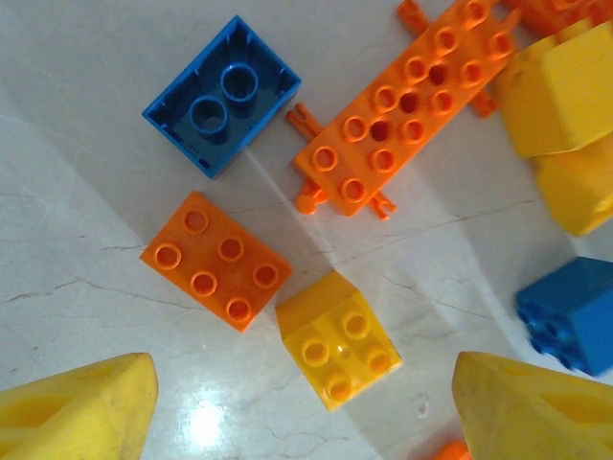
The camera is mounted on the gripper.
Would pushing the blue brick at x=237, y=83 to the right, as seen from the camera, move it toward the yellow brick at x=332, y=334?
yes

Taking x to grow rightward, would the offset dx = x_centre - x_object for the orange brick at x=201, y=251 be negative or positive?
positive

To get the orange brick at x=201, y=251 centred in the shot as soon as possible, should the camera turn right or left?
left

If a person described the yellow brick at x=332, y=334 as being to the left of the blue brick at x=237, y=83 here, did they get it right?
no

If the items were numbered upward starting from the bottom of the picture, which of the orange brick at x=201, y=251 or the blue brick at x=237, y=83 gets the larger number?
the blue brick

